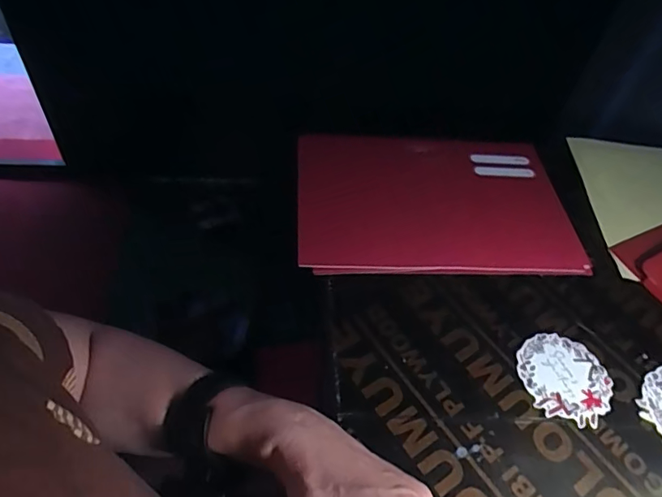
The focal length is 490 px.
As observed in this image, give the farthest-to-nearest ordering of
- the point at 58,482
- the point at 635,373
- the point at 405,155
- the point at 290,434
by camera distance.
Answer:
1. the point at 405,155
2. the point at 635,373
3. the point at 290,434
4. the point at 58,482

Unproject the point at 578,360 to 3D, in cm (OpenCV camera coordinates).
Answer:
(20.5, 9.2, 40.8)

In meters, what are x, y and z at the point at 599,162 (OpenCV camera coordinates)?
(0.315, -0.100, 0.579)

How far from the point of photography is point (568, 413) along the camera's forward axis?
0.377m

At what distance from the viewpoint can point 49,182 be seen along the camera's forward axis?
1481 millimetres

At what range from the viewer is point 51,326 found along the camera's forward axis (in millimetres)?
328

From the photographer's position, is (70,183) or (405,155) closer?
(405,155)

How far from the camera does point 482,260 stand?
1.468 feet

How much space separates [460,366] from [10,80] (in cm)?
229.7

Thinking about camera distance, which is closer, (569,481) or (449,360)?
(569,481)

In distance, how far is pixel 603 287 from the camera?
18.18 inches

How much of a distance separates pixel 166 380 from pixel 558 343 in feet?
1.033

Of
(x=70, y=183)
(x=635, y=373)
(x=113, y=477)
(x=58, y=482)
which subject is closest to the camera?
(x=58, y=482)

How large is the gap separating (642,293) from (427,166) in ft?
0.784

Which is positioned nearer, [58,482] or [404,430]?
[58,482]

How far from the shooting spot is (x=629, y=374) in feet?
1.320

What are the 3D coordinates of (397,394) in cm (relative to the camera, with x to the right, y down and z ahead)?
(5.1, 11.1, 37.7)

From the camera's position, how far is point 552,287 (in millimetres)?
454

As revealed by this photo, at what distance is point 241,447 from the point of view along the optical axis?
1.014 ft

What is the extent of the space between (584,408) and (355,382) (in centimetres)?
17.8

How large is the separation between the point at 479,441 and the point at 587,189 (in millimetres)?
336

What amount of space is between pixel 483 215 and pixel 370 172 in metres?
0.123

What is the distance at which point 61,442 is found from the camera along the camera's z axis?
0.828 ft
